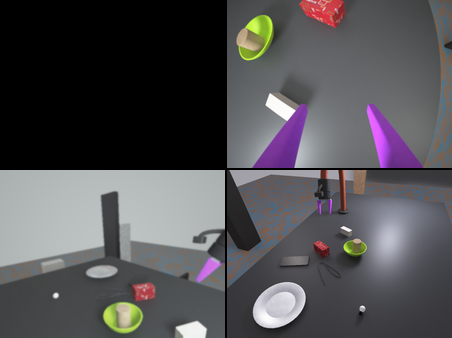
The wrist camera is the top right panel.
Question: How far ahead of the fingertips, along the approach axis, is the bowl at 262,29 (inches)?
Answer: Approximately 8.8 in.

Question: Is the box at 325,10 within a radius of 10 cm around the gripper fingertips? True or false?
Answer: False.

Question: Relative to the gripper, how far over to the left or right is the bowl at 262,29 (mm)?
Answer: 219 mm left.

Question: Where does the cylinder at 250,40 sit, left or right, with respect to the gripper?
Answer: Left.

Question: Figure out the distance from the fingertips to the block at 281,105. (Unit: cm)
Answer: Approximately 16.3 cm.

